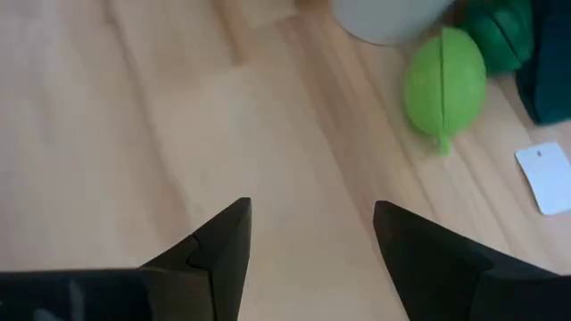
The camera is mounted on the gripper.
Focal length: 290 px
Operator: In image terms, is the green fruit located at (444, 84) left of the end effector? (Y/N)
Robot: N
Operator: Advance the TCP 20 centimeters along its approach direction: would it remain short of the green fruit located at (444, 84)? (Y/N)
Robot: N
